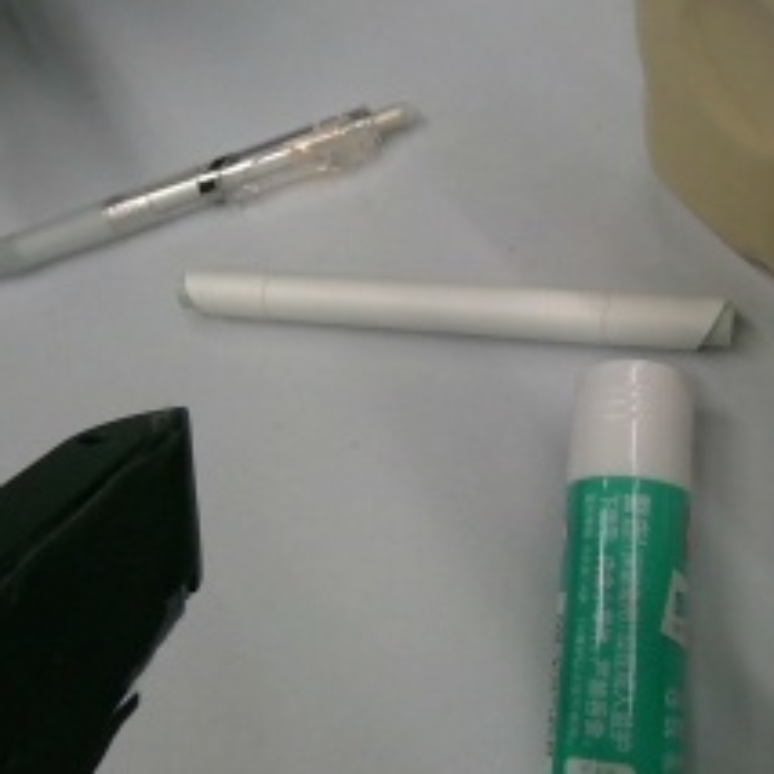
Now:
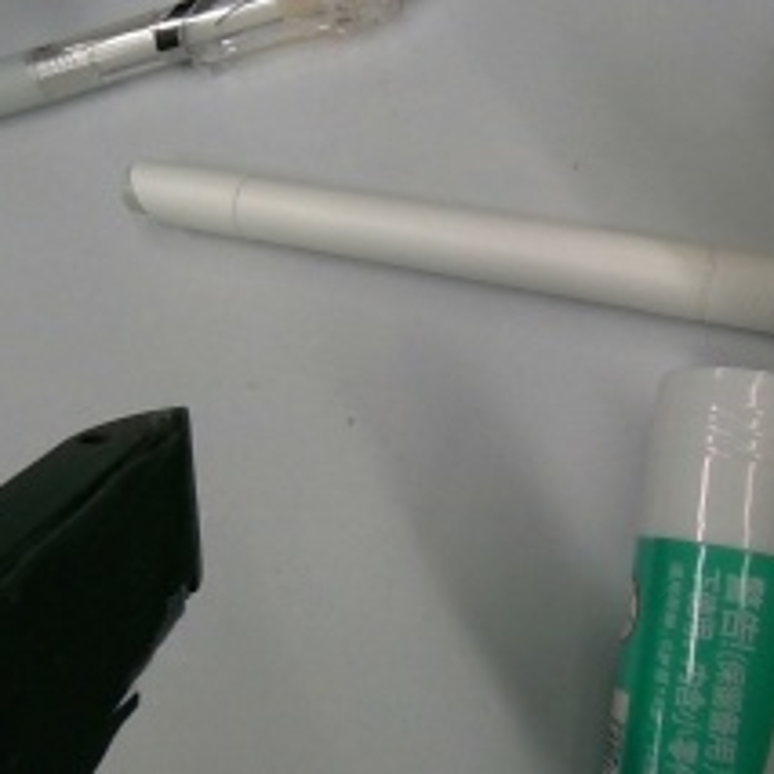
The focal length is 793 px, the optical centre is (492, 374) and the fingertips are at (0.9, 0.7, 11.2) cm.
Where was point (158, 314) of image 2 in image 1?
[204, 382]
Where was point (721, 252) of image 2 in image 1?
[613, 294]
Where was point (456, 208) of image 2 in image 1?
[424, 282]
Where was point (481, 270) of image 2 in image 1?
[445, 324]
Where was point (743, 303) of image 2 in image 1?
[631, 326]
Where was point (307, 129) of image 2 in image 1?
[313, 240]
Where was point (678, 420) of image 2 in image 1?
[584, 399]
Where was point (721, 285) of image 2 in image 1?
[614, 315]
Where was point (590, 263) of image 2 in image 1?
[522, 309]
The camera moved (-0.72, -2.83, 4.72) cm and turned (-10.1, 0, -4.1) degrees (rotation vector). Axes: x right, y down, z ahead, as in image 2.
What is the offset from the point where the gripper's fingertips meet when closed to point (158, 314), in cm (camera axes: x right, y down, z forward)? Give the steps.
Same point in image 1: (204, 382)
Lens distortion: small
Corrected for the turn = (204, 382) rotated by (10.1, 0, 4.1) degrees = (205, 220)
Disparity in y = 220 − 314 = -94 px
Pixels from centre = 220 − 374 = -154 px
Depth = (focal length × move down − pixels from centre × move ahead) ÷ disparity = (793 × (-2.83) − (-154) × 4.72) ÷ (-94) = (-2244.19 − (-726.88)) ÷ (-94) = -1517.31 ÷ (-94) = 16.1 cm
Right of the camera = (x − centre x) × depth ÷ focal length = (158 − 492) × 16.1 ÷ 793 = -6.8 cm
Down from the camera = (y − centre y) × depth ÷ focal length = (314 − 374) × 16.1 ÷ 793 = -1.2 cm
From the fingertips = (right, down, depth) − fingertips = (-6.8, -1.2, 16.1) − (0.9, 0.7, 11.2) = (-7.7, -1.9, 4.9) cm
Is that point where the fingertips would close? no
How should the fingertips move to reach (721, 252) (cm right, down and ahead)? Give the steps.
Same point in image 1: (613, 294)
Lens distortion: small
Corrected for the turn = (613, 294) rotated by (10.1, 0, 4.1) degrees = (628, 158)
Disparity in y = 158 − 252 = -94 px
Pixels from centre = 158 − 374 = -216 px
Depth = (focal length × move down − pixels from centre × move ahead) ÷ disparity = (793 × (-2.83) − (-216) × 4.72) ÷ (-94) = (-2244.19 − (-1019.52)) ÷ (-94) = -1224.67 ÷ (-94) = 13.0 cm
Right of the camera = (x − centre x) × depth ÷ focal length = (721 − 492) × 13.0 ÷ 793 = 3.8 cm
Down from the camera = (y − centre y) × depth ÷ focal length = (252 − 374) × 13.0 ÷ 793 = -2.0 cm
From the fingertips = (right, down, depth) − fingertips = (3.8, -2.0, 13.0) − (0.9, 0.7, 11.2) = (2.9, -2.7, 1.8) cm
Is that point where the fingertips would close? no
